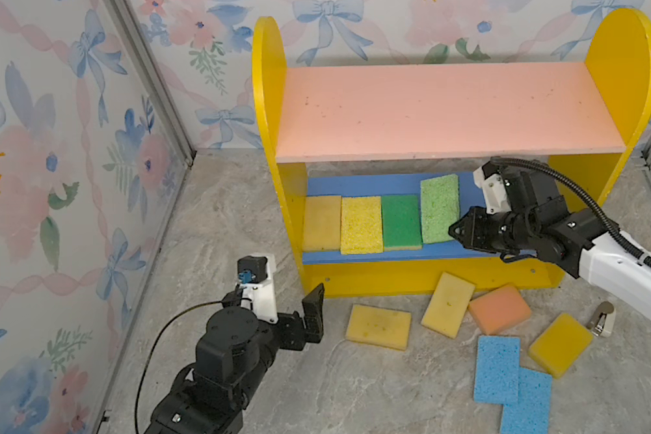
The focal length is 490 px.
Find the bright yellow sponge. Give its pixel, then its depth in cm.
(361, 228), 89.2 cm
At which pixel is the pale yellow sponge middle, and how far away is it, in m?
(322, 213), 0.909 m
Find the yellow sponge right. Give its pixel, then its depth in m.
(559, 348), 0.906 m
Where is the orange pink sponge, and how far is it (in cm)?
(498, 310), 94.5 cm
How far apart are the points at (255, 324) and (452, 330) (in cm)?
46.5
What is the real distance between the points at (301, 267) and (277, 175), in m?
0.248
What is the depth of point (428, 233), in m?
0.858
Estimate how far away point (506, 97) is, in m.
0.740
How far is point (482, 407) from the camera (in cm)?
84.3
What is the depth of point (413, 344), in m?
0.916
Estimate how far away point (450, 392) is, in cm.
86.4
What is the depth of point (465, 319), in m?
0.936
